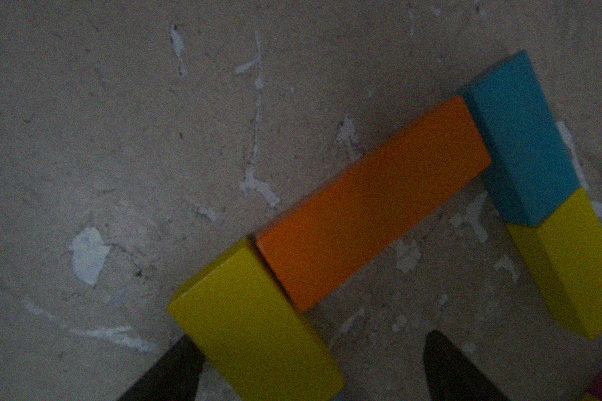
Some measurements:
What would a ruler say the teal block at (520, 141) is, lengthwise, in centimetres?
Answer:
6.1
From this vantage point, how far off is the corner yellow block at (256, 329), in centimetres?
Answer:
8.8
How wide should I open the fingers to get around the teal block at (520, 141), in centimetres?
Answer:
3.1
